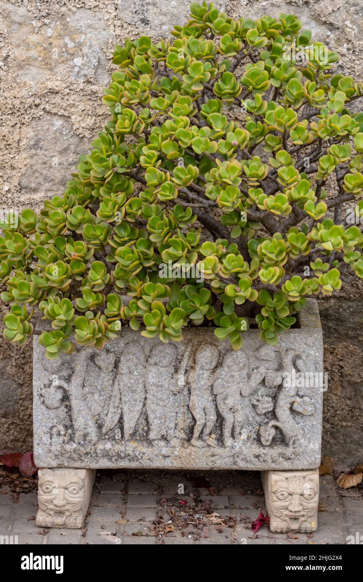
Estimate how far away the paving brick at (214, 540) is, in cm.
260.7
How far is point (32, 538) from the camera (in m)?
2.617
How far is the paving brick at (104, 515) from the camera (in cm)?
278.9
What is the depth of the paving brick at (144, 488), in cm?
298.0
